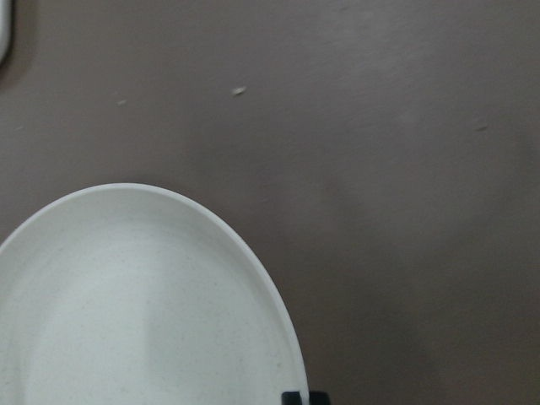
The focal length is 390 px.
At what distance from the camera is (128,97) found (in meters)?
0.24

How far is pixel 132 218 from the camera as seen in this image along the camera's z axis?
0.676 ft

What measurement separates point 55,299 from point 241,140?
0.448ft

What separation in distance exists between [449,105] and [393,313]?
0.339 feet

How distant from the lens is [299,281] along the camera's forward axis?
0.19m

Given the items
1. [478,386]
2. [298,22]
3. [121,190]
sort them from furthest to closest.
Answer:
[298,22] > [121,190] > [478,386]

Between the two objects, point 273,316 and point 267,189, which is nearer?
point 273,316

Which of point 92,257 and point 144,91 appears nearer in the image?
point 92,257

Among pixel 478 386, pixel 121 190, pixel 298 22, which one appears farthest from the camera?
pixel 298 22

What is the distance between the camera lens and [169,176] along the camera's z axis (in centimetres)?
22.3

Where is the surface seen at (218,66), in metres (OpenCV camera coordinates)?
(-0.031, -0.080, 0.230)

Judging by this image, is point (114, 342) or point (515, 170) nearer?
point (515, 170)

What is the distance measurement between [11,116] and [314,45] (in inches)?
8.16

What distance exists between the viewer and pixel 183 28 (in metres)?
0.24

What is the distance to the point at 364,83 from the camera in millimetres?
204

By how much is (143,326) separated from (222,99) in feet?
0.43

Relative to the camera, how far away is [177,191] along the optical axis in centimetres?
21.9

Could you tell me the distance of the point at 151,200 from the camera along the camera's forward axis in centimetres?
20.1

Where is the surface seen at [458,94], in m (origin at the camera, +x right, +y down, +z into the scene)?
(0.092, -0.052, 0.191)

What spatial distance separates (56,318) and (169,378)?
7.7 centimetres

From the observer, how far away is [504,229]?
173 mm

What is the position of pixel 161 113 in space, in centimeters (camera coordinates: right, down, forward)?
(-6.5, -5.2, 23.3)

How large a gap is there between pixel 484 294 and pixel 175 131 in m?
0.18
